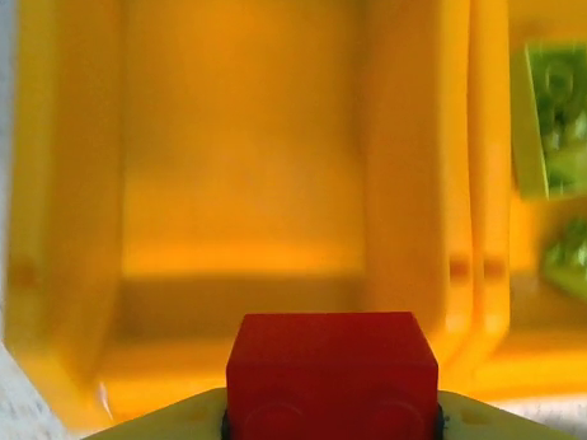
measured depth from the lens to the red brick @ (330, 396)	0.074 metres.
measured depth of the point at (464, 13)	0.140 metres.
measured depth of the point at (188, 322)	0.199 metres.
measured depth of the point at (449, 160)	0.137 metres.
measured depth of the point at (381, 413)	0.074 metres.
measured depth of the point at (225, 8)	0.206 metres.
